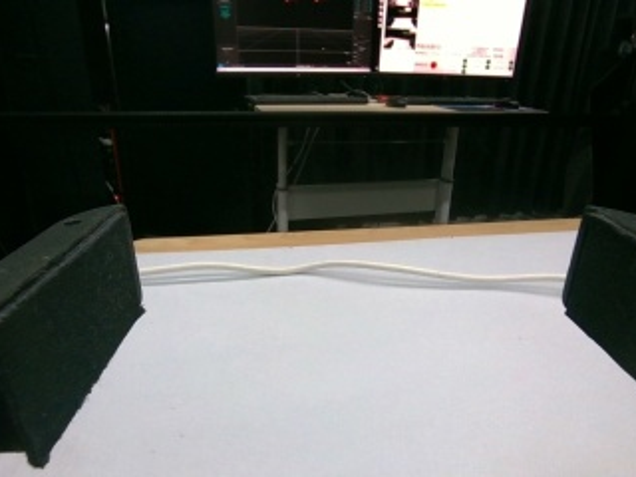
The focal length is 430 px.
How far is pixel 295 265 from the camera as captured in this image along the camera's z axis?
1.498 feet

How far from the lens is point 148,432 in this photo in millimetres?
246

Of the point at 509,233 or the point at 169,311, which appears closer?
the point at 169,311

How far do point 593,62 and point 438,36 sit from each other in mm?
1155

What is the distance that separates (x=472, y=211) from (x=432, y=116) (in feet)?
4.371

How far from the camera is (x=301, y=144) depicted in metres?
2.209

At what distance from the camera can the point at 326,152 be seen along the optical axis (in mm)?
2250

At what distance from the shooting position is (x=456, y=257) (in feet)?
1.601

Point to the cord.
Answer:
(342,265)

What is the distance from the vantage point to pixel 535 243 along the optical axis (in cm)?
53.6

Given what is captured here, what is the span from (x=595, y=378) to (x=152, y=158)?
6.857 feet

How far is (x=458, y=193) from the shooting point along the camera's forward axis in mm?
2434

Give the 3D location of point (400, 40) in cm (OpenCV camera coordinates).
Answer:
(33.6, -80.5, 174.8)

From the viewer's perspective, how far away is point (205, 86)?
197.1 cm

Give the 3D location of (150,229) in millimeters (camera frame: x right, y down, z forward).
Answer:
(-849, -45, 2187)

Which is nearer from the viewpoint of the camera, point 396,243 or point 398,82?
point 396,243

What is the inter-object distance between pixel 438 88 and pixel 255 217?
106.9 cm

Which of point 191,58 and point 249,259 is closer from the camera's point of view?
point 249,259
